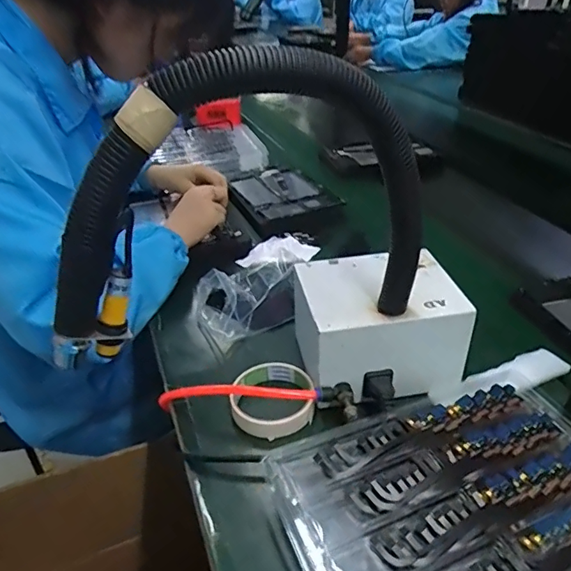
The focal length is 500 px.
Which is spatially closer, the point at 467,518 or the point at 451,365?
the point at 467,518

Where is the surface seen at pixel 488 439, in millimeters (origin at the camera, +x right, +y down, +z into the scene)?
(175, 133, 422)

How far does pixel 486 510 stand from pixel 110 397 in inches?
26.06

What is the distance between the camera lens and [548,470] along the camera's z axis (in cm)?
39.6

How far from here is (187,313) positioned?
669 mm

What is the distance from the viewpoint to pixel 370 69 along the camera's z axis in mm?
2078

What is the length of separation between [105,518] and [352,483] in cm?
45.6

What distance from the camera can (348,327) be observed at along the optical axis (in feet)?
1.501

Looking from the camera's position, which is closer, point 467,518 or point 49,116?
point 467,518

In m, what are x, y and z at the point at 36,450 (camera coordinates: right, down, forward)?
(-0.424, 0.281, 0.857)

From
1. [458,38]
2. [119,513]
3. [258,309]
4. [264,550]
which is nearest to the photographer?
[264,550]

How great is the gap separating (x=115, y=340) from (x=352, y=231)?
531 millimetres

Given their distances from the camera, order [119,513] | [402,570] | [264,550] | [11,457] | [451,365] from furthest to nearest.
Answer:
[11,457] → [119,513] → [451,365] → [264,550] → [402,570]

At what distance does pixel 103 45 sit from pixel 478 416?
62.0 cm

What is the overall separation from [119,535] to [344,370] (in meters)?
0.447

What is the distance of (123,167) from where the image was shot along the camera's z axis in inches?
11.79

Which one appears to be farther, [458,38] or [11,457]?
[458,38]

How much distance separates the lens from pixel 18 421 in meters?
0.859

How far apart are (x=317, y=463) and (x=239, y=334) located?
0.787 ft

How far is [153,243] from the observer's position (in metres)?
0.674

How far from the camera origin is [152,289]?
0.656 m

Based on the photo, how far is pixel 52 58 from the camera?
650 millimetres

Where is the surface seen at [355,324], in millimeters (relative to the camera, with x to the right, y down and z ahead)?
(65, 36, 459)
